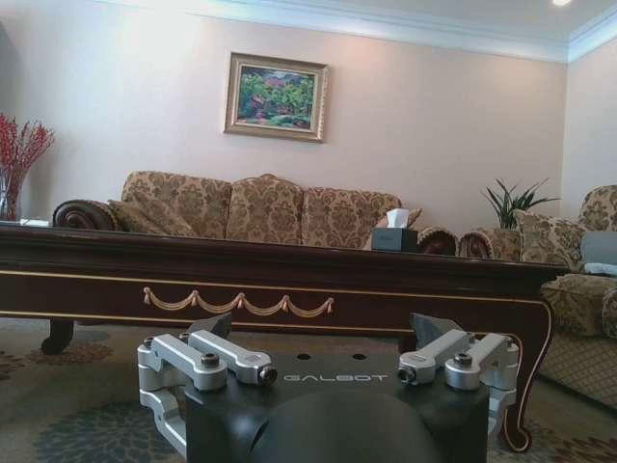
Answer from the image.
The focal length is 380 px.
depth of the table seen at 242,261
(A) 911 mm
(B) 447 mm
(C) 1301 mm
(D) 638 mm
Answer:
(A) 911 mm
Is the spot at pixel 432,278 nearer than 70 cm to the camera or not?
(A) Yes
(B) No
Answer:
(B) No
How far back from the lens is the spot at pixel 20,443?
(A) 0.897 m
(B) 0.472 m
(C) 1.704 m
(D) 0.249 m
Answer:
(A) 0.897 m
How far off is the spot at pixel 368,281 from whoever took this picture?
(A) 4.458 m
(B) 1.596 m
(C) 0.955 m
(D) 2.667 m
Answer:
(C) 0.955 m
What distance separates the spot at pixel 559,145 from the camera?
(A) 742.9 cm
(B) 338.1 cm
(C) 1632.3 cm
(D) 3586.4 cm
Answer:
(B) 338.1 cm
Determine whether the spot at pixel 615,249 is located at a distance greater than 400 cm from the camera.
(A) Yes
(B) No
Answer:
(B) No
